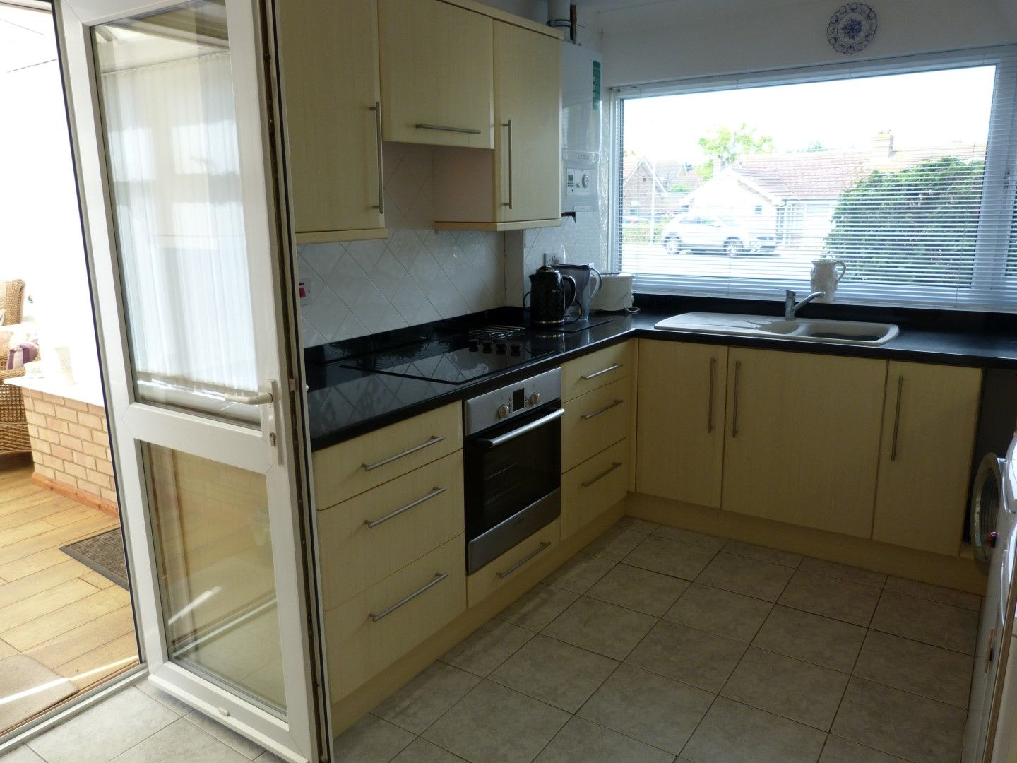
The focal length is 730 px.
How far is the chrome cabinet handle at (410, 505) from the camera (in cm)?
209.6
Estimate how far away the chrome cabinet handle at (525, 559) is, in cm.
266.6
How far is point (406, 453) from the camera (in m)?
2.058
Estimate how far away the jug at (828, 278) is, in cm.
342.0
